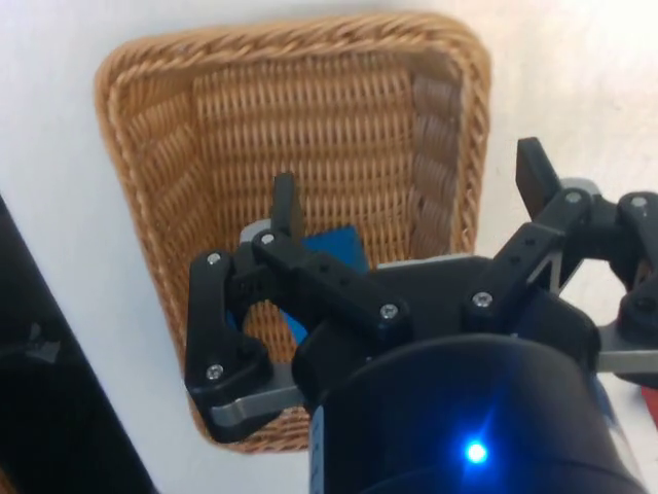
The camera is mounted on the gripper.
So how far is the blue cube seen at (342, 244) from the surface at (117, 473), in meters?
1.488 meters

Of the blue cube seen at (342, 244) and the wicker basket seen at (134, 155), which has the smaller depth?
The wicker basket

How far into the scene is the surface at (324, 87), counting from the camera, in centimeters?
34.9 centimeters

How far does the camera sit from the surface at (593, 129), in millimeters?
364 millimeters

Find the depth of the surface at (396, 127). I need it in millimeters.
358 millimeters

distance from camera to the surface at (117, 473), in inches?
64.5 inches

